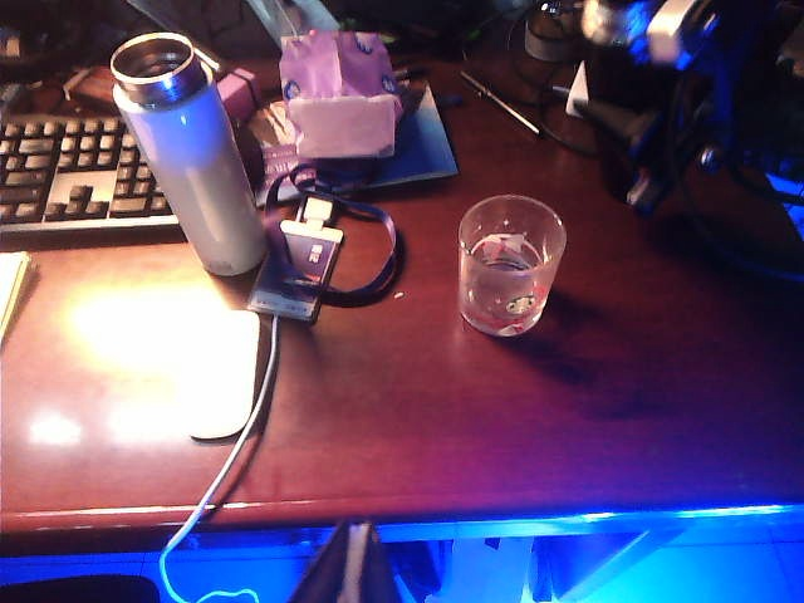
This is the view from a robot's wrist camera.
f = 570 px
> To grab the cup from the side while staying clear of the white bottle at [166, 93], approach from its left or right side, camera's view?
Right.
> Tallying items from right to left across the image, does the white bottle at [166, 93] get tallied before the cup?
No.
